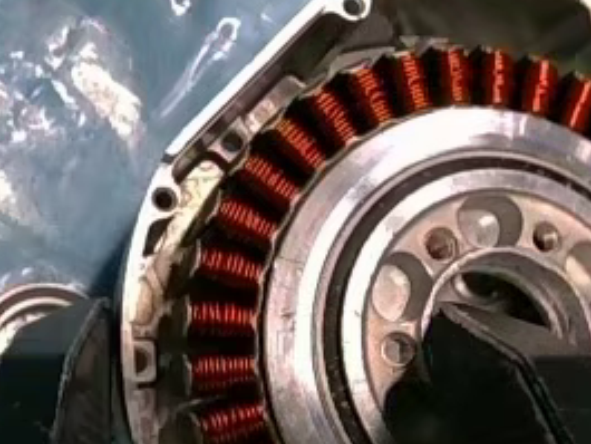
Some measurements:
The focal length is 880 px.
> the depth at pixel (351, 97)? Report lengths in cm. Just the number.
10.6
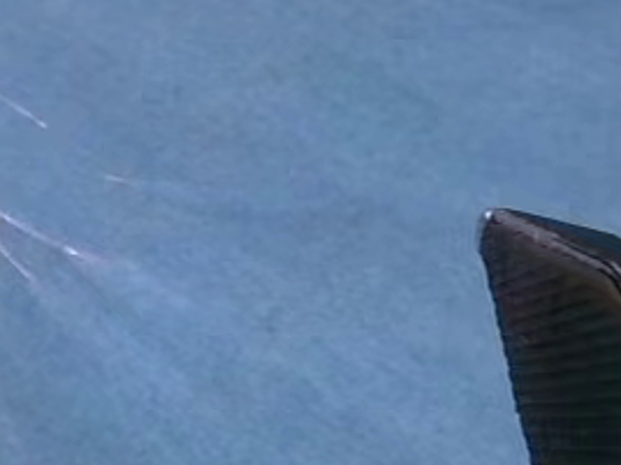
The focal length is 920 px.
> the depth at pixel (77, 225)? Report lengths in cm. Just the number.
20.5
